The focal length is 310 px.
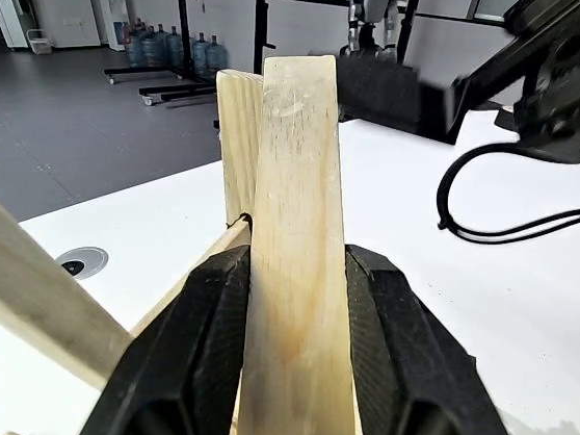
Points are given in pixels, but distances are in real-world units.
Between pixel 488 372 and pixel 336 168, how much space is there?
0.310 metres

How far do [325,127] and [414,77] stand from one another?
54mm

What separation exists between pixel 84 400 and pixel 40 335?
21.0cm

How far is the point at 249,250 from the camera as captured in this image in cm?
9.7

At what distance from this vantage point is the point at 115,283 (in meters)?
0.367

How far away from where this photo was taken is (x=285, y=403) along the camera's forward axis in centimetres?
8.0

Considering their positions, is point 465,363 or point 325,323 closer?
point 465,363

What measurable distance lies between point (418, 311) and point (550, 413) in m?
0.331

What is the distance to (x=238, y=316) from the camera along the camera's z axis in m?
0.079

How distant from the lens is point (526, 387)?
28.5 centimetres

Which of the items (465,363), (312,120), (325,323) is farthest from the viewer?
(312,120)

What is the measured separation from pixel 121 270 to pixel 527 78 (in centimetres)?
41.0

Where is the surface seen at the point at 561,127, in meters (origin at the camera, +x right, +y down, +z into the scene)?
(0.090, -0.030, 0.101)

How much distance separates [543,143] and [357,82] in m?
0.075

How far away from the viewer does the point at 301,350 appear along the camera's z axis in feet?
0.273

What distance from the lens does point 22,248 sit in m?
0.097

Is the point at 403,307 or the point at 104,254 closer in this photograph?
the point at 403,307

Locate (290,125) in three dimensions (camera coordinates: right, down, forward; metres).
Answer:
(0.000, -0.033, 0.115)

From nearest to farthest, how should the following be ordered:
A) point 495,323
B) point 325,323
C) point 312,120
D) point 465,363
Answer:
point 465,363
point 325,323
point 312,120
point 495,323

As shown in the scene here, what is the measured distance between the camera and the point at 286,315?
3.40 inches

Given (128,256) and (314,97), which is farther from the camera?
(128,256)

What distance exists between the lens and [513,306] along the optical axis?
0.363m

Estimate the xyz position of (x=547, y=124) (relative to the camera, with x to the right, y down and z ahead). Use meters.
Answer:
(0.087, -0.031, 0.104)
